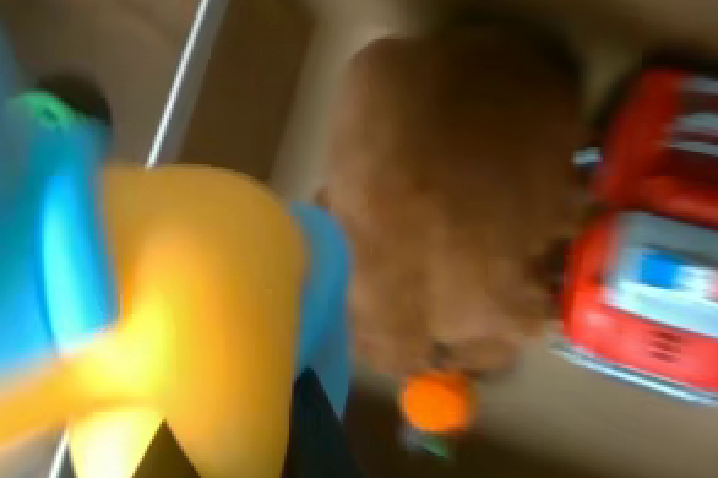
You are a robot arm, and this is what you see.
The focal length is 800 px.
- To pick up the brown plush toy, how wide is it across, in metres?
- 0.076 m.
- how far away is the brown plush toy from the camera in this shot
Give it in metres.
- 0.238 m.
